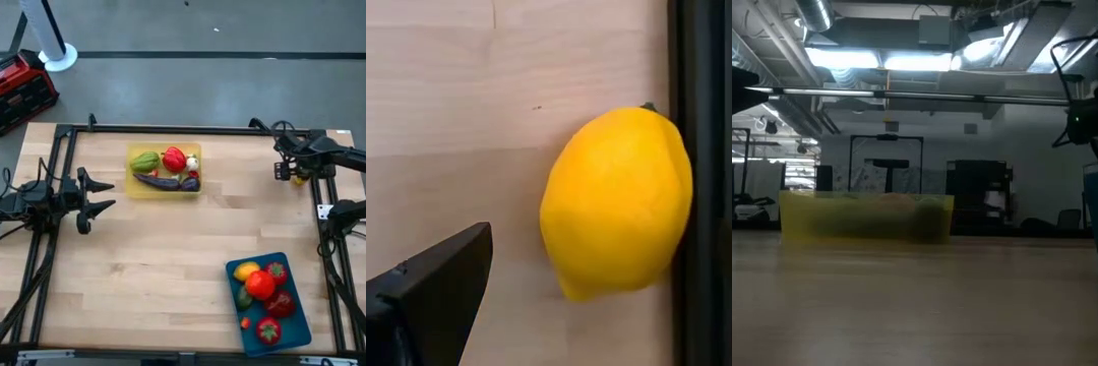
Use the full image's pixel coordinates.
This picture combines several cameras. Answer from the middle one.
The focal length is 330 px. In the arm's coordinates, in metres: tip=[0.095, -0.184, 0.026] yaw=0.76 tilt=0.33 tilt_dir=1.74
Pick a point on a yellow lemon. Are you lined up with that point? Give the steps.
Yellow lemon: at (616, 203)
Where the gripper would land: (602, 239)
Offset right in the picture: about 0.003 m
Offset up in the picture: about 0.013 m
Picture right, in the arm's axes = (cos(yaw), sin(yaw)) = (cos(0.76), sin(0.76)) = (0.725, 0.689)
Picture up, in the arm's axes = (-sin(yaw), cos(yaw)) = (-0.689, 0.725)
Move = offset right * picture right + offset up * picture up = 0.003 * (0.725, 0.689) + 0.013 * (-0.689, 0.725) = (-0.007, 0.011) m
New position = tip + move = (0.095, -0.184) + (-0.007, 0.011) = (0.088, -0.173) m
Distance to move = sqrt((-0.007)^2 + 0.011^2) = 0.013 m
Lined up (within 0.02 m)? 0.013 < 0.02, so yes
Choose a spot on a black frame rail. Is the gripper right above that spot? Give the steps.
Black frame rail: at (698, 121)
Where the gripper would land: (602, 239)
Offset right in the picture: about 0.049 m
Offset up in the picture: about 0.042 m
Picture right, in the arm's axes = (cos(yaw), sin(yaw)) = (cos(0.76), sin(0.76)) = (0.725, 0.689)
Picture up, in the arm's axes = (-sin(yaw), cos(yaw)) = (-0.689, 0.725)
Move = offset right * picture right + offset up * picture up = 0.049 * (0.725, 0.689) + 0.042 * (-0.689, 0.725) = (0.007, 0.064) m
New position = tip + move = (0.095, -0.184) + (0.007, 0.064) = (0.102, -0.120) m
Distance to move = sqrt(0.007^2 + 0.064^2) = 0.064 m
Lined up (within 0.02 m)? 0.064 >= 0.02, so no
